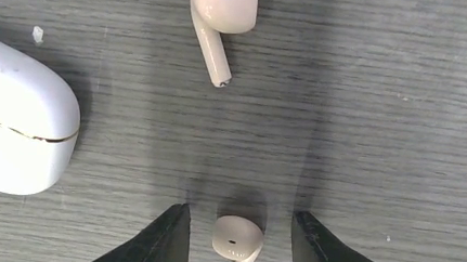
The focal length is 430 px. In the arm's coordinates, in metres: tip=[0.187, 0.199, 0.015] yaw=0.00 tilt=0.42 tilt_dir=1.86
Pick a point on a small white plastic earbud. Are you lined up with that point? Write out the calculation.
Small white plastic earbud: pixel (238, 237)
Spot straight below the gripper: (238, 222)
Error right in the picture ≈ 0.000 m
Error up in the picture ≈ -0.004 m
Picture right, in the arm's axes = (cos(yaw), sin(yaw)) = (cos(0.00), sin(0.00)) = (1.000, 0.000)
Picture up, in the arm's axes = (-sin(yaw), cos(yaw)) = (0.000, 1.000)
Move = error right × picture right + error up × picture up = 0.000 × (1.000, 0.000) + (-0.004) × (0.000, 1.000) = (0.000, -0.004) m
New position = tip + move = (0.187, 0.199) + (0.000, -0.004) = (0.187, 0.195) m
Distance to move = √(0.000² + (-0.004)²) = 0.004 m
Lined up (within 0.02 m)? 0.004 < 0.02, so yes
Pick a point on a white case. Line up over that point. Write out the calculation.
White case: pixel (14, 107)
Spot straight below the gripper: (238, 222)
Error right in the picture ≈ -0.060 m
Error up in the picture ≈ 0.046 m
Picture right, in the arm's axes = (cos(yaw), sin(yaw)) = (cos(0.00), sin(0.00)) = (1.000, 0.000)
Picture up, in the arm's axes = (-sin(yaw), cos(yaw)) = (0.000, 1.000)
Move = error right × picture right + error up × picture up = -0.060 × (1.000, 0.000) + 0.046 × (0.000, 1.000) = (-0.060, 0.046) m
New position = tip + move = (0.187, 0.199) + (-0.060, 0.046) = (0.127, 0.245) m
Distance to move = √((-0.060)² + 0.046²) = 0.076 m
Already lined up (within 0.02 m)? 0.076 ≥ 0.02, so no
